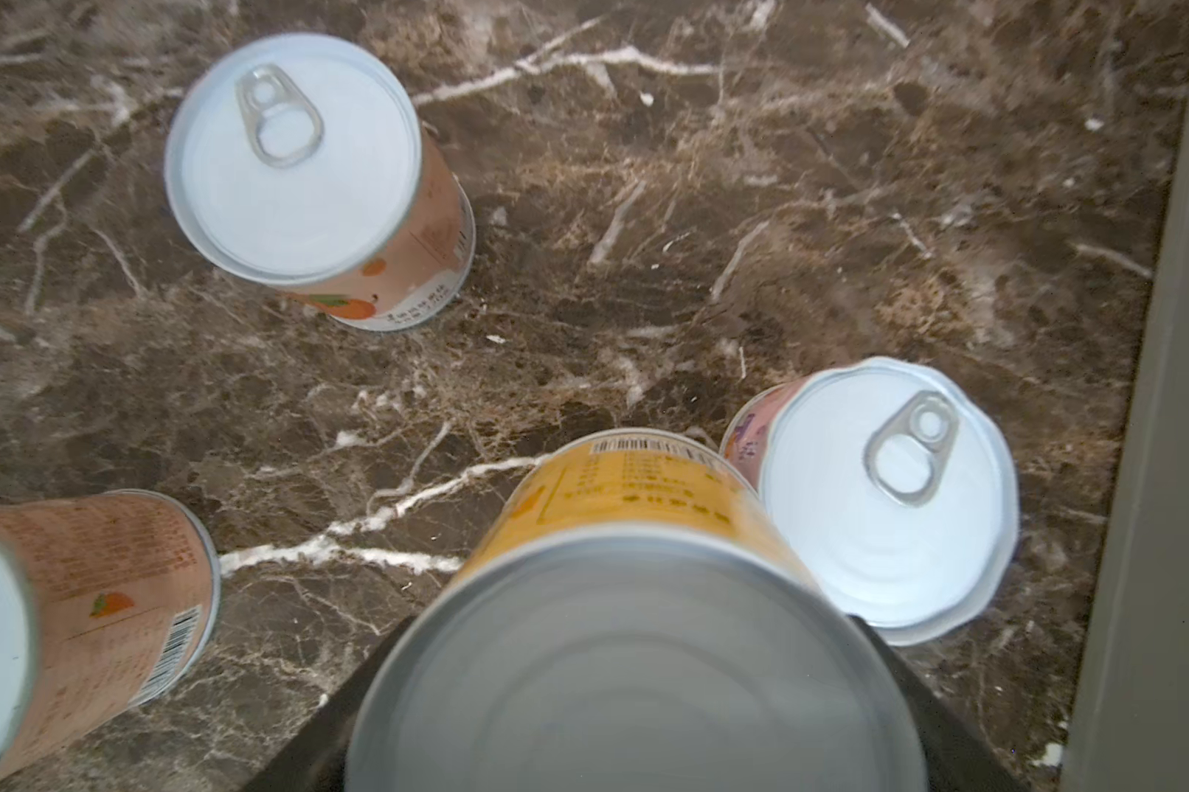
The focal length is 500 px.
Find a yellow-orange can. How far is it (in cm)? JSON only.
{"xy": [639, 505], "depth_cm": 8.3}
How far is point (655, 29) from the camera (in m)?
0.228
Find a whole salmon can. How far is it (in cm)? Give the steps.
Pixel: (294, 167)
Edges: (279, 290), (381, 62)
Span in the image = sqrt((381 - 279)^2 + (290 - 62)^2) = 250 px
Actual span: about 7.2 cm
Depth = focal length * actual span / span in the image = 500 * 7.2 / 250 = 14.4 cm
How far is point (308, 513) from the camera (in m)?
0.195
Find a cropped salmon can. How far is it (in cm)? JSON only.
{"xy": [95, 595], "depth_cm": 14.7}
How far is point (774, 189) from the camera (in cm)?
21.9
